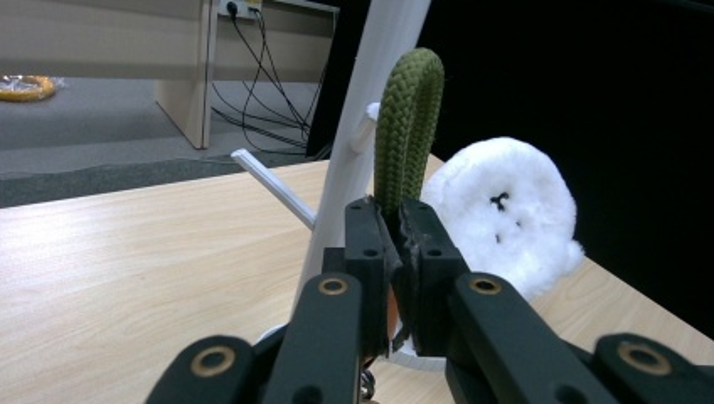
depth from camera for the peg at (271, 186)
~17.7 cm
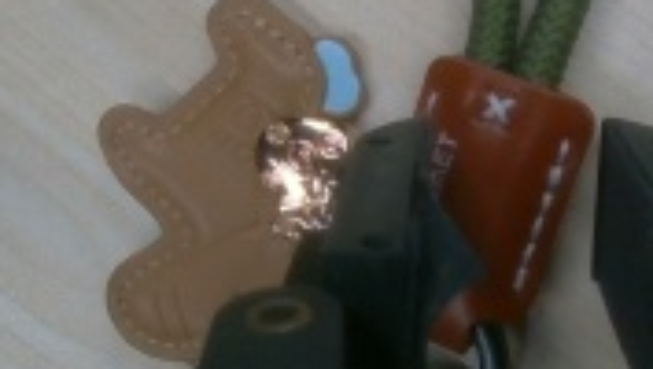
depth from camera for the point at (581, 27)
~11.0 cm
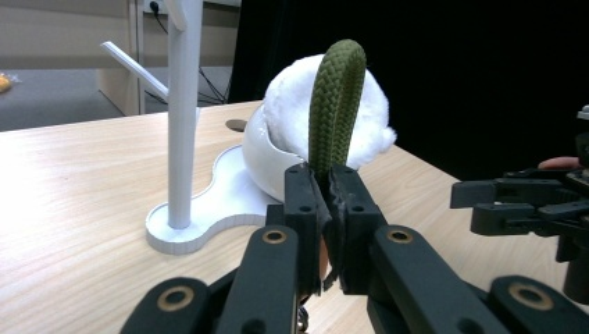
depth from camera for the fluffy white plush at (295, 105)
~29.2 cm
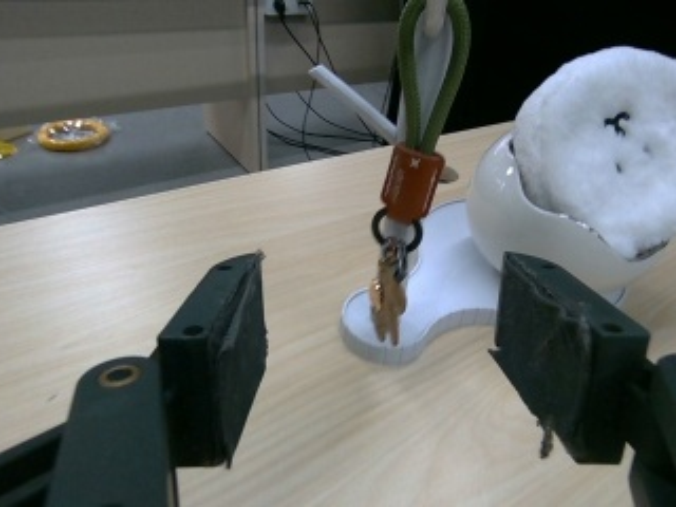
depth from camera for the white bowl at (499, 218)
~29.2 cm
